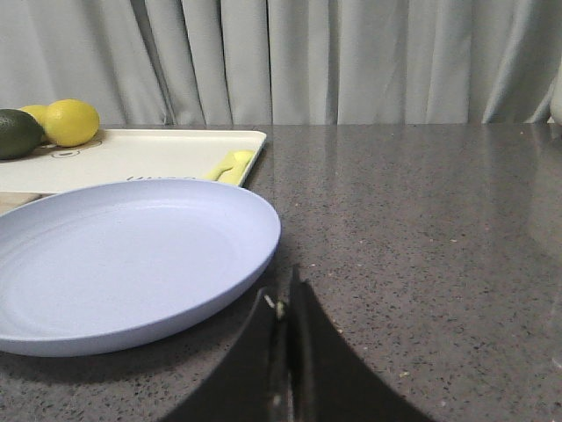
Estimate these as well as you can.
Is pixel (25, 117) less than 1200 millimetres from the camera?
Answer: Yes
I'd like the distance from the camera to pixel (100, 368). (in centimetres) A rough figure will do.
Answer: 23 centimetres
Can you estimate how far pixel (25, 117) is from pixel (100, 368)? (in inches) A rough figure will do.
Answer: 18 inches
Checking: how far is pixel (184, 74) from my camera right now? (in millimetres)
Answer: 741 millimetres
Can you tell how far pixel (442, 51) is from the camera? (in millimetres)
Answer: 661 millimetres
